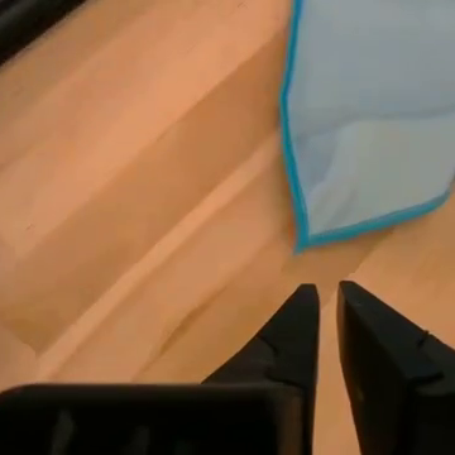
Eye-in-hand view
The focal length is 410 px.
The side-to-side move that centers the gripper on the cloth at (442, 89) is 98 mm to the right.
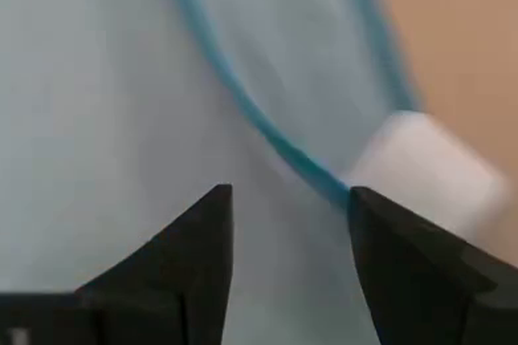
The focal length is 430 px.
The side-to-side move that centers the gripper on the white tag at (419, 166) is 48 mm to the right.
